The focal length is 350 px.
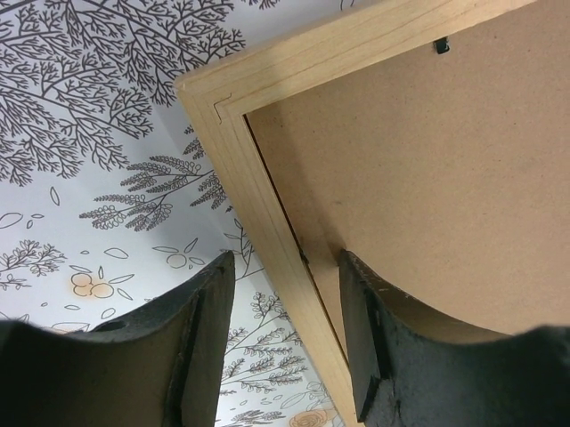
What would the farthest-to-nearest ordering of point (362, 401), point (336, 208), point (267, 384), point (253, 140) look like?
1. point (267, 384)
2. point (336, 208)
3. point (253, 140)
4. point (362, 401)

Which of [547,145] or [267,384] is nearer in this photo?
[547,145]

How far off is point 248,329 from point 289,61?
0.132 m

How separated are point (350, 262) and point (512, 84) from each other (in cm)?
8.5

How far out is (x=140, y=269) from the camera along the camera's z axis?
0.491 feet

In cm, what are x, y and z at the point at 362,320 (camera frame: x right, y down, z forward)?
(1.9, 2.9, 9.4)

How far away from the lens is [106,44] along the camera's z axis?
0.104 meters

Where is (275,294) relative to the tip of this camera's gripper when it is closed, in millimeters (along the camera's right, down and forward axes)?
(-5, 19, 20)

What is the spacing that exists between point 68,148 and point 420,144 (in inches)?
4.93

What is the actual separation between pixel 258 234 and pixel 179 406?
0.073 metres

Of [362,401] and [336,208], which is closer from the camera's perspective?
[362,401]

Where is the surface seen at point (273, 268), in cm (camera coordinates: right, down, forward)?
(-0.7, 2.2, 14.6)

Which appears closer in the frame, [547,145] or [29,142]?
[29,142]

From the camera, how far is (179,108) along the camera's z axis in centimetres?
11.6

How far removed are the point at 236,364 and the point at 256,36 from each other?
165mm

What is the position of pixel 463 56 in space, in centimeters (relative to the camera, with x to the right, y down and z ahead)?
(5.8, -5.3, 11.5)

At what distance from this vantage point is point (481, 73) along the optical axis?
11.8 centimetres

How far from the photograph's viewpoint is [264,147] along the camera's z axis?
0.403ft

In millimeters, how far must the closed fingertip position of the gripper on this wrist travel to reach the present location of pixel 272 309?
38

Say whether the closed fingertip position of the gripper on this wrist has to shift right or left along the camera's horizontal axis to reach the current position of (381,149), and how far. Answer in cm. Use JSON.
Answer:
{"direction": "right", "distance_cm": 3.6}

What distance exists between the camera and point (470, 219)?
0.500ft

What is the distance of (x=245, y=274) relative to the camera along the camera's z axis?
0.524 ft

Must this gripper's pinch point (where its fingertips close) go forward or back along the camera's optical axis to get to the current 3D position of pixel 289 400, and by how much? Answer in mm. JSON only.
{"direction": "forward", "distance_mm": 72}

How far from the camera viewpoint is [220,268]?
0.390 ft

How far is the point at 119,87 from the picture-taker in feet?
0.362

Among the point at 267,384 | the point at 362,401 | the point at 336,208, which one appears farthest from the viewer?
the point at 267,384

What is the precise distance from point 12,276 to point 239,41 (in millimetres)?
131
